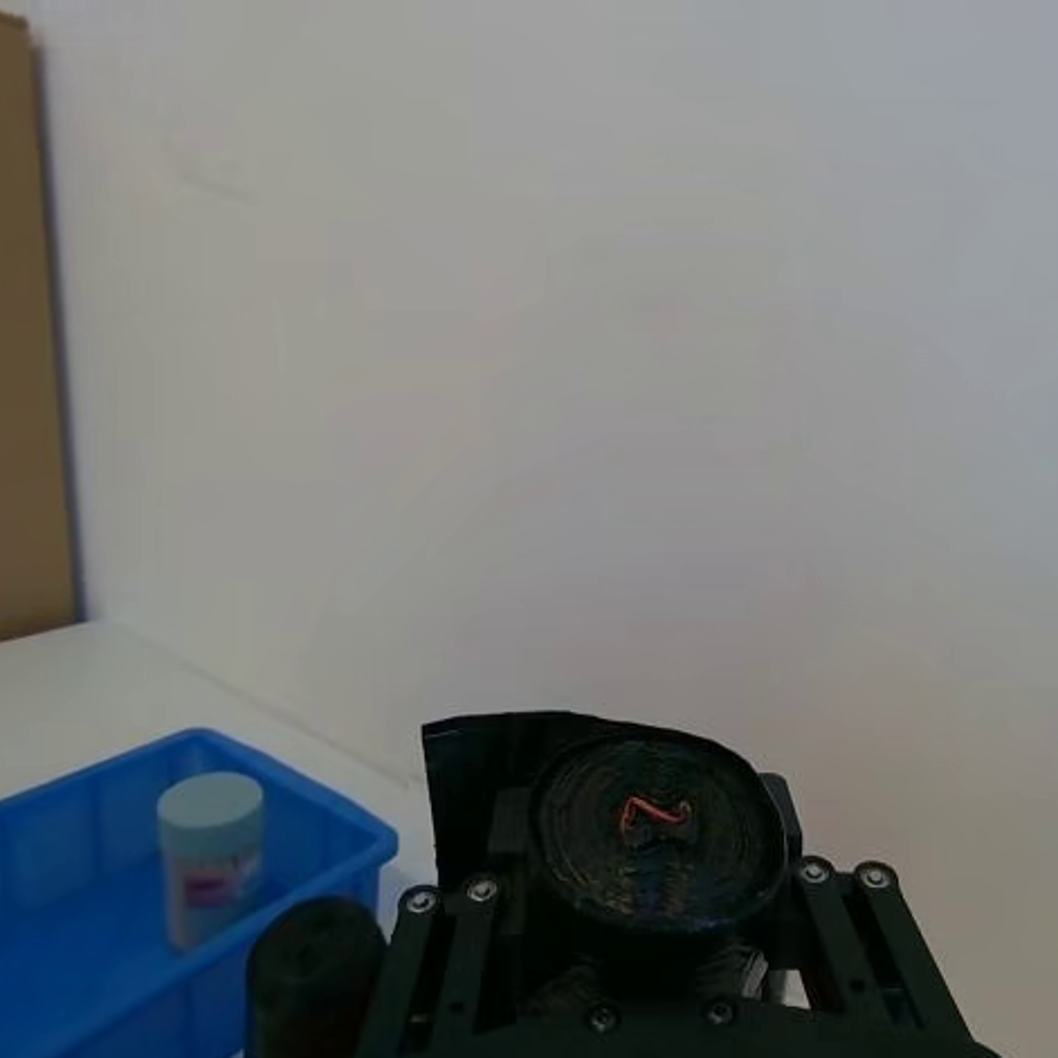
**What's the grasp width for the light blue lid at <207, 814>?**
approximately 4.8 centimetres

